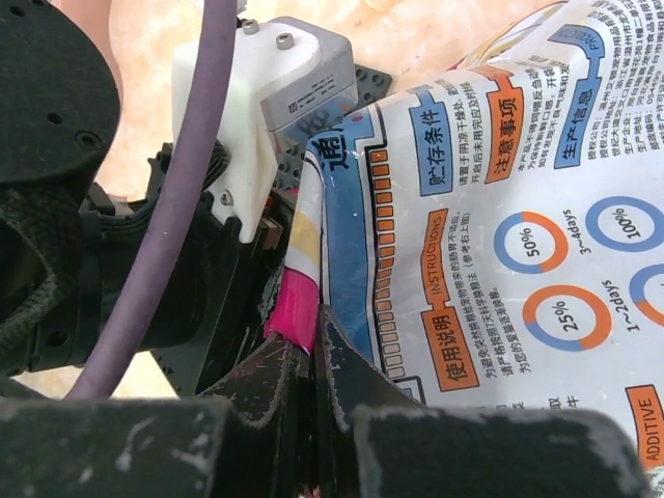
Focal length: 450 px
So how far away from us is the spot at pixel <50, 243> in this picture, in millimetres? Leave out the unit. 104
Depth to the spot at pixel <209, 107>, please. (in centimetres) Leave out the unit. 11.0
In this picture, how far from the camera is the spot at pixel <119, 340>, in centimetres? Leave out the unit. 10.5
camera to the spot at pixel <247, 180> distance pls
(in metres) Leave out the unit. 0.149
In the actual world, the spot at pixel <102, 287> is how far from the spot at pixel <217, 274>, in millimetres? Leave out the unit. 39
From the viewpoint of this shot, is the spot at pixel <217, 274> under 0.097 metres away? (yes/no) no
